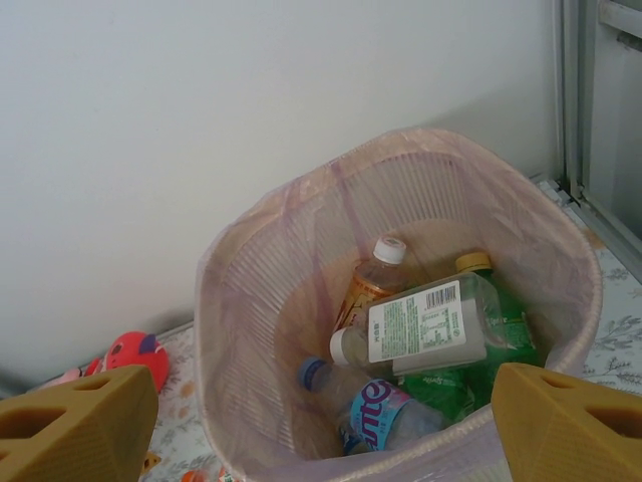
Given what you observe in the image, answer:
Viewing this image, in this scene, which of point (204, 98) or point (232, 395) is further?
point (204, 98)

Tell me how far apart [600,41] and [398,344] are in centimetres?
46.6

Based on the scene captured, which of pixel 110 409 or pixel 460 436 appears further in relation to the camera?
pixel 460 436

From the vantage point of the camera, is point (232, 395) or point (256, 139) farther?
point (256, 139)

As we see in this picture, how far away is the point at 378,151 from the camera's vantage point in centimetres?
34.9

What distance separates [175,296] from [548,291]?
2.184 feet

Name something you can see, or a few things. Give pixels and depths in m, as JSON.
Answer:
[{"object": "tall pink-rimmed bin", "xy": [251, 272], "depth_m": 0.347}]

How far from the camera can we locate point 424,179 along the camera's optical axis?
0.343 metres

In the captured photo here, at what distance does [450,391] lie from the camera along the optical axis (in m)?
0.318

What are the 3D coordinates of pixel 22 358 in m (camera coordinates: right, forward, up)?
(-0.644, 0.842, -0.256)

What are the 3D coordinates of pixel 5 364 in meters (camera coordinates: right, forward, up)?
(-0.683, 0.846, -0.267)

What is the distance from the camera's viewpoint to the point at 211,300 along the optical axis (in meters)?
0.315

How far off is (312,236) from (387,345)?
0.392ft

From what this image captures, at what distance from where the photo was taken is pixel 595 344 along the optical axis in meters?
0.441

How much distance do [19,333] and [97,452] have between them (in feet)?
3.030

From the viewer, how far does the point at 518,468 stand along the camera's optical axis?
0.085m

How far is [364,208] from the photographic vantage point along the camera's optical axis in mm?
379

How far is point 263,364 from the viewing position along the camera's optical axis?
1.059 ft
